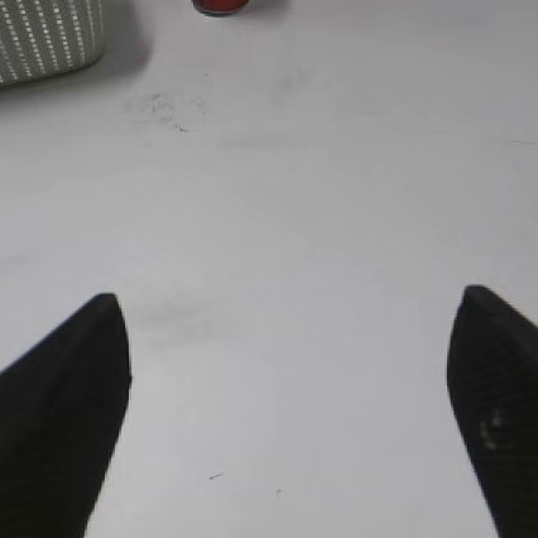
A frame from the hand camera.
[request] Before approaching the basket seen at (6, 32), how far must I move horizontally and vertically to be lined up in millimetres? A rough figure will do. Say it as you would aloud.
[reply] Left: one hundred ninety-four millimetres; up: seven millimetres.
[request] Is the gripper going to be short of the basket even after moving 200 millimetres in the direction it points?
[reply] Yep.
